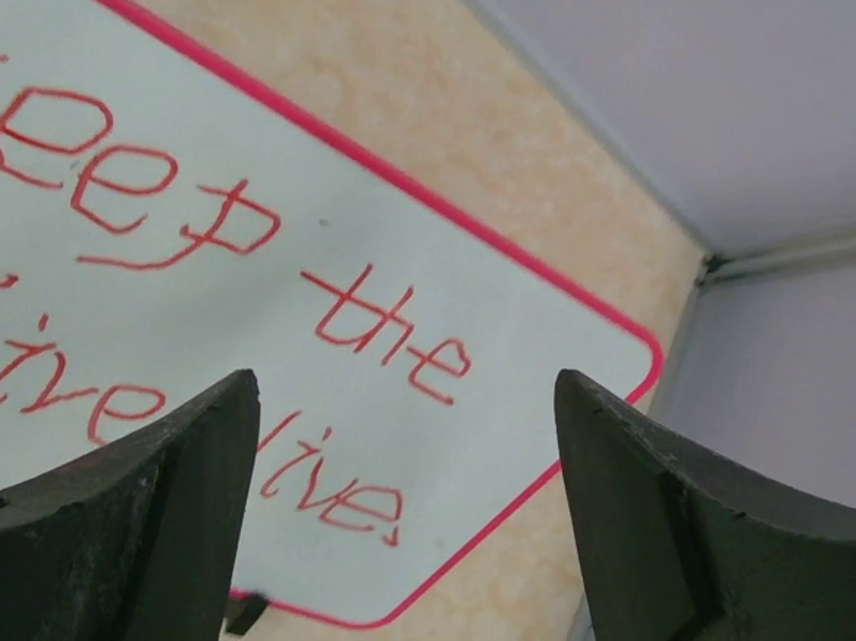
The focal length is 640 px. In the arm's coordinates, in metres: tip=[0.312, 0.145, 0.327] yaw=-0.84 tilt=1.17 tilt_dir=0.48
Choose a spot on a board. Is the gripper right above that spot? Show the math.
Board: pixel (99, 231)
Going straight down, the gripper lands at: (170, 421)
Error right in the image ≈ -0.062 m
Error up in the image ≈ 0.067 m
Image right, in the arm's axes = (cos(yaw), sin(yaw)) = (cos(-0.84), sin(-0.84)) = (0.667, -0.745)
Image up, in the arm's axes = (-sin(yaw), cos(yaw)) = (0.745, 0.667)
Move = error right · image right + error up · image up = -0.062 · (0.667, -0.745) + 0.067 · (0.745, 0.667) = (0.009, 0.091) m
Target = tip + move = (0.312, 0.145) + (0.009, 0.091) = (0.321, 0.236) m
Length of the move = √(0.009² + 0.091²) = 0.091 m
Lined up (within 0.02 m)? 0.091 ≥ 0.02, so no
